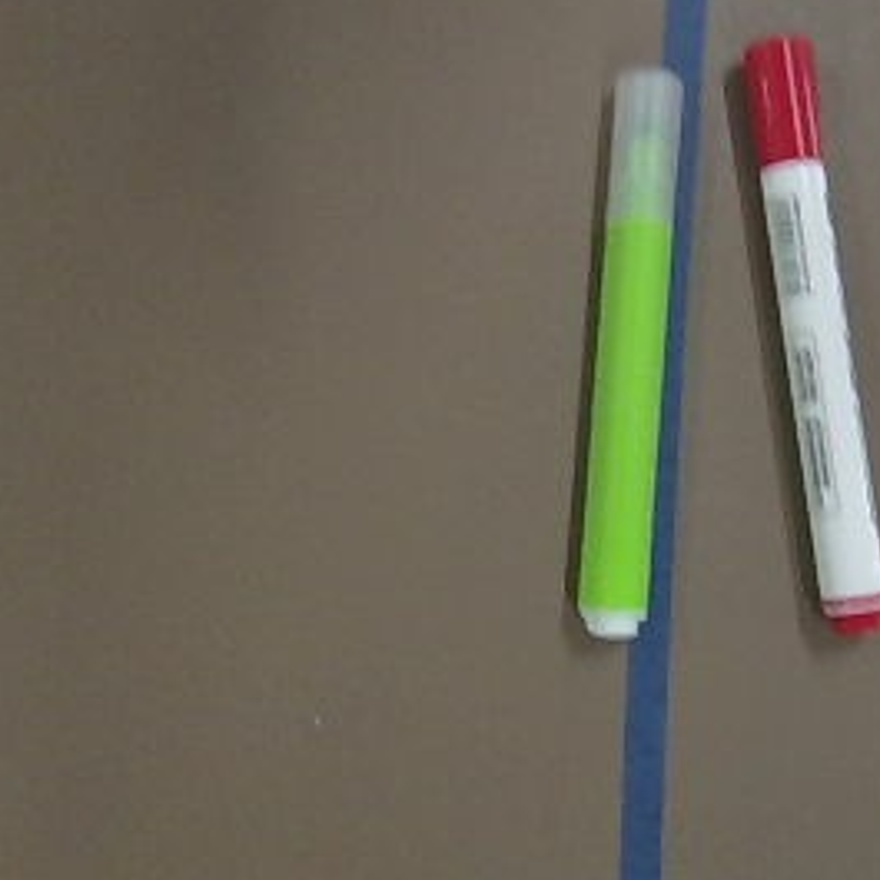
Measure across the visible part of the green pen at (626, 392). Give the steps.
Real size ≈ 13.4 cm
Edges: (609, 639), (650, 70)
Size in pixels = √((650 - 609)² + (639 - 70)²) = 570 px
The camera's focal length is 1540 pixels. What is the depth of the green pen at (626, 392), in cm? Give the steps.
Distance from the camera = focal length × real size / size in pixels = 1540 × 13.4 / 570 = 36.2 cm
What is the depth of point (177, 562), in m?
0.346
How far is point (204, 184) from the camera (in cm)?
34.9
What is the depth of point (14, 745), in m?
0.339
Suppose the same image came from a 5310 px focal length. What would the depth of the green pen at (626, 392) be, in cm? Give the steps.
Distance from the camera = focal length × real size / size in pixels = 5310 × 13.4 / 570 = 124.8 cm
